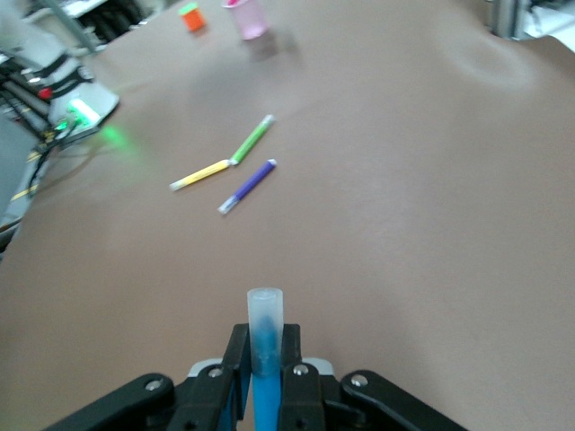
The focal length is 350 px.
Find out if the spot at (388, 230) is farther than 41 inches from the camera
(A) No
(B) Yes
(A)
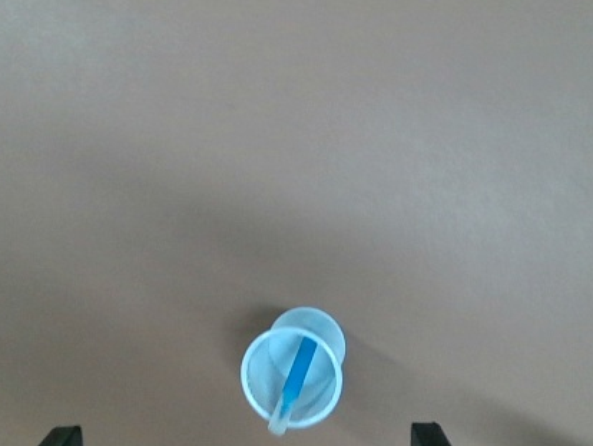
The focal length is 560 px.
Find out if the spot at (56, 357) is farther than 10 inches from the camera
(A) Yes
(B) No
(A)
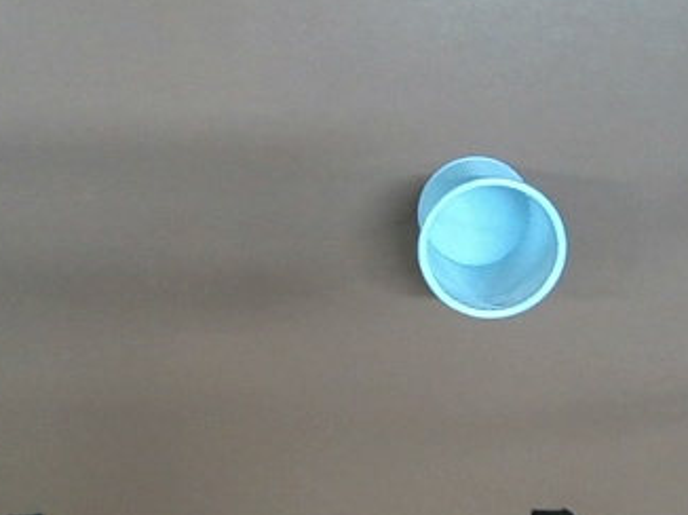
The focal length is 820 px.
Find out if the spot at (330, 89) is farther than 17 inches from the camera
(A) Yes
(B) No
(A)
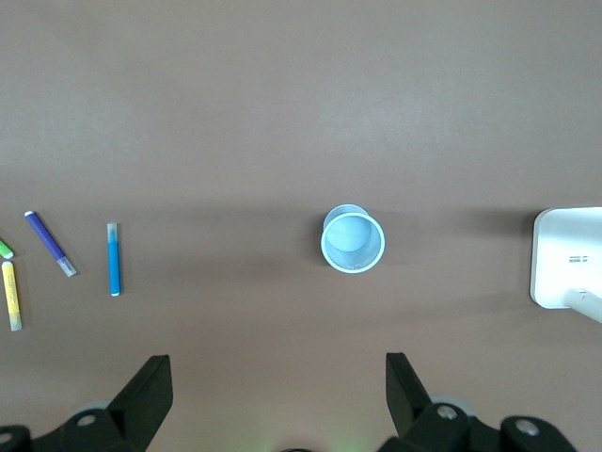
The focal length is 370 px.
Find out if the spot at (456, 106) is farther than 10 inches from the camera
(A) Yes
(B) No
(A)
